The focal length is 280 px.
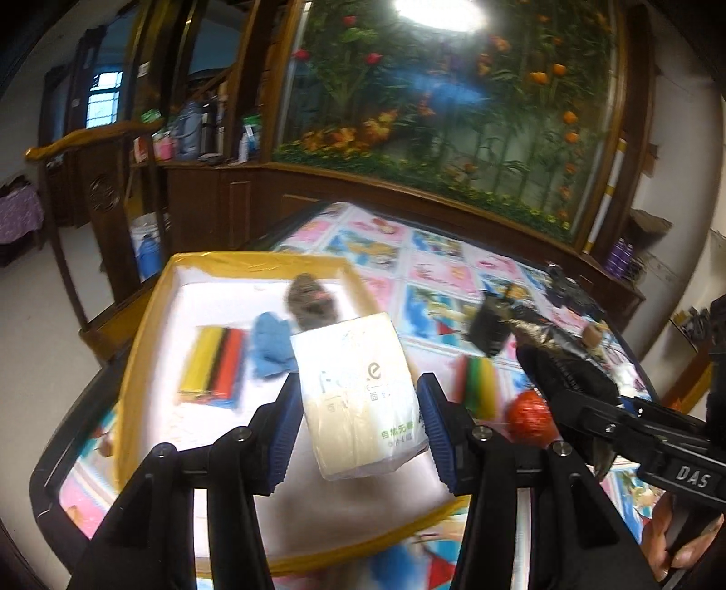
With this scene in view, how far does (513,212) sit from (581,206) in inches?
18.25

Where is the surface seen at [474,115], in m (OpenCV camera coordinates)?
(0.553, -0.944, 1.061)

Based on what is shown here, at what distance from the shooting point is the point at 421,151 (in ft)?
4.02

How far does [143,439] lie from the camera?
0.475 feet

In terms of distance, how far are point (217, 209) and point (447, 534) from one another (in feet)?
5.25

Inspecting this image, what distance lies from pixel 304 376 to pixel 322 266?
26.9 centimetres

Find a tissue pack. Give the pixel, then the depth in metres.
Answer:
(358, 398), 0.107 metres

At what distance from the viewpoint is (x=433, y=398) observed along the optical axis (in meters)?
0.10

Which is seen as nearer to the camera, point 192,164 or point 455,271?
point 455,271

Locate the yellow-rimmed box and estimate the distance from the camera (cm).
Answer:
(149, 318), 20.0 cm

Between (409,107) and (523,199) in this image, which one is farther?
(523,199)

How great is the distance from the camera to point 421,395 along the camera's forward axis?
108 mm

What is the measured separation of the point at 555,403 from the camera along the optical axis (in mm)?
116

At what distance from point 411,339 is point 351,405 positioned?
0.783 feet

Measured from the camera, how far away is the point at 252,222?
1465mm

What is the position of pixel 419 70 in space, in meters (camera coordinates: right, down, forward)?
(0.274, -1.130, 0.963)

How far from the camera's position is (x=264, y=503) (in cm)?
14.8

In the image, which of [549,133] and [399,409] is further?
[549,133]

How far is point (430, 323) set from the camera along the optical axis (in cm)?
36.9
